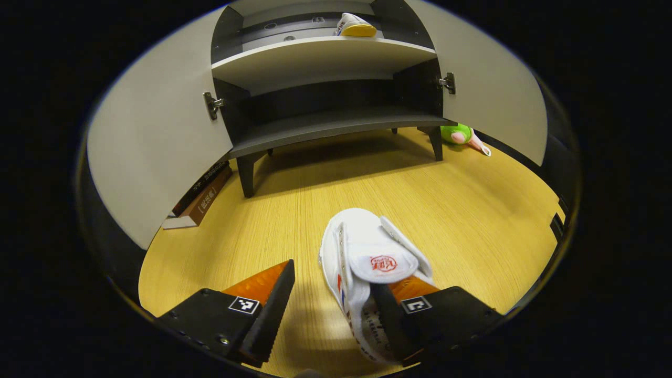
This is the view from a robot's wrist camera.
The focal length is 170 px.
### What's the z-distance of the floor at pixel (472, 210) from the camera in millimetres? Format: JSON
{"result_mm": 205}

### I'd like the distance from the camera to the spot at pixel (390, 306). Use millimetres. Format: JSON
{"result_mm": 73}

### distance camera the spot at pixel (418, 192)
Use millimetres. Format: JSON
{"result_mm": 265}

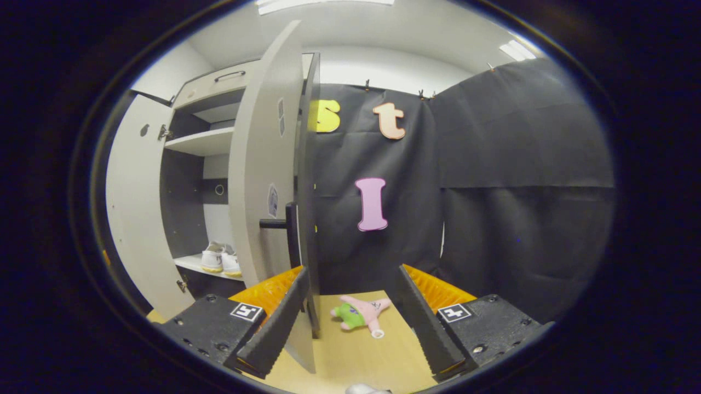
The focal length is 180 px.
### What's the z-distance of the spot at pixel (223, 260) from the camera in millimetres? Format: JSON
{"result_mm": 354}

### I'd like the distance from the camera to the spot at pixel (399, 207). Use millimetres. Format: JSON
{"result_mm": 954}

### distance camera the spot at pixel (380, 305)
Use millimetres. Format: JSON
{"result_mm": 668}

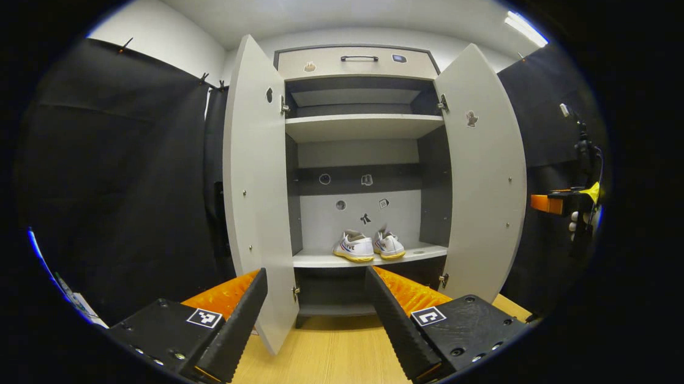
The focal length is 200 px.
### What's the z-distance of the shoe cabinet at pixel (359, 64) from the camera in millimetres? Format: JSON
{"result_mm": 462}

### I'd like the distance from the camera to the spot at pixel (324, 153). Use millimetres. Format: JSON
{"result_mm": 738}

### distance camera the spot at pixel (374, 205)
Use millimetres. Format: JSON
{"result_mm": 754}

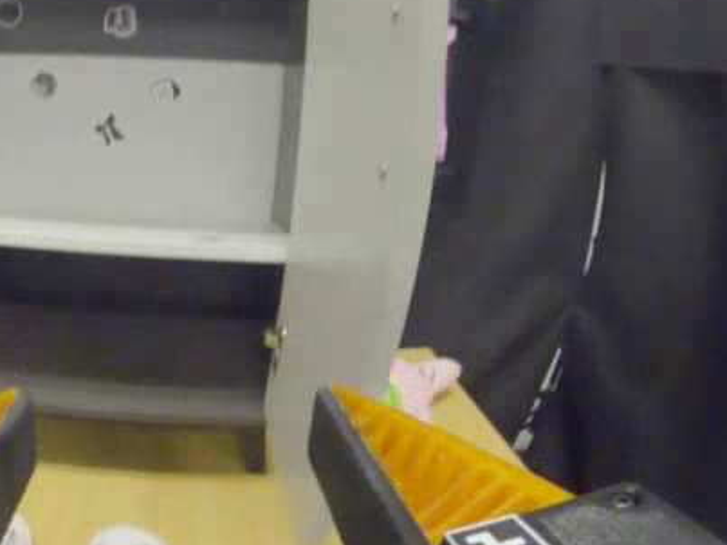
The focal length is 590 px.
### What's the z-distance of the cabinet at pixel (85, 53) from the camera in millimetres? Format: JSON
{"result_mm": 668}

### I'd like the distance from the camera to the spot at pixel (545, 372). Use millimetres. Format: JSON
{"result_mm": 1436}

### distance camera the spot at pixel (592, 300)
Use millimetres. Format: JSON
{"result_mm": 1309}

